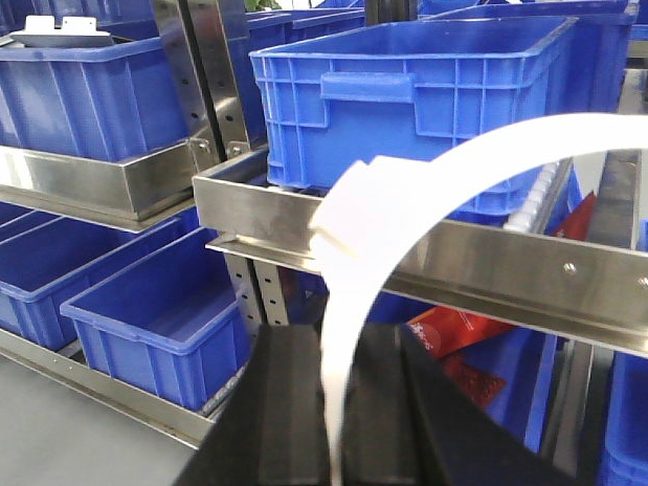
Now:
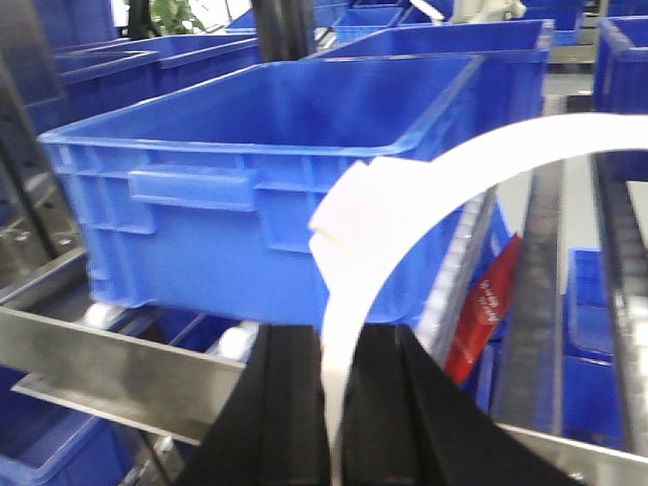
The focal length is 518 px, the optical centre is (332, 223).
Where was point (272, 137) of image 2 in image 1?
hidden
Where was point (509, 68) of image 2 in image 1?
[599, 29]
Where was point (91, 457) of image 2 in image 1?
[222, 340]
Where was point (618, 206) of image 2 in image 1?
out of view
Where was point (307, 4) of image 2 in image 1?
out of view
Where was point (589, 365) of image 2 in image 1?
out of view
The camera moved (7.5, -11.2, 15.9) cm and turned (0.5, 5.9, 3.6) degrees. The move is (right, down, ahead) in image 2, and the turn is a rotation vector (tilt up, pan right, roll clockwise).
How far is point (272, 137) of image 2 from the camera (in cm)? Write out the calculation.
In image 1: hidden, so can't triangulate
Depth ≈ 80.3 cm
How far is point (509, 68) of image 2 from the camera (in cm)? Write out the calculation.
In image 1: (599, 29)
Lens distortion: small
Corrected for the turn = (599, 29) rotated by (-0.5, -5.9, -3.6) degrees = (522, 29)
Parallax in y = 29 - 68 = -39 px
Pixels from centre = 29 - 223 = -194 px
Depth = (focal length · move down - pixels from centre · move ahead) / parallax = (518 · (-11.2) - (-194) · 15.9) / (-39) = (-5801.6 - (-3084.6)) / (-39) = -2717 / (-39) = 69.7 cm
